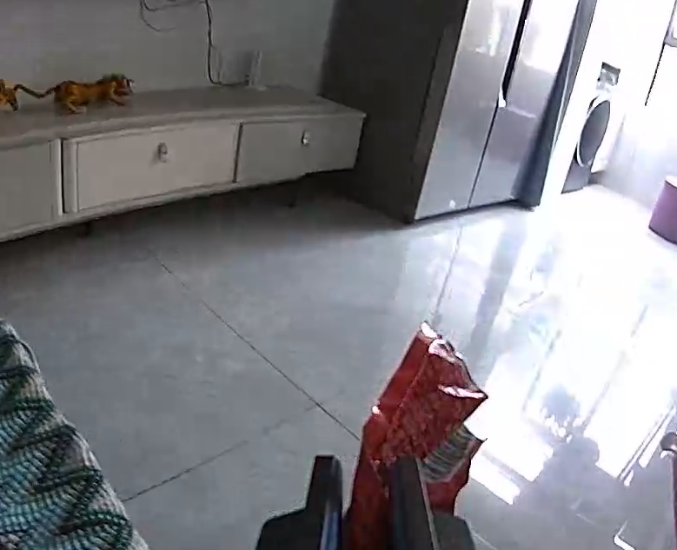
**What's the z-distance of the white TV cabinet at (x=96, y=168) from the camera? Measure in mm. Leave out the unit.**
1408

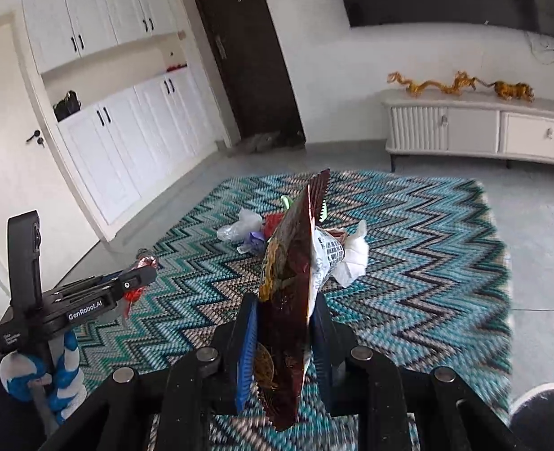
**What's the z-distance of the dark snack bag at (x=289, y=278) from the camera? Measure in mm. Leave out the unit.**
110

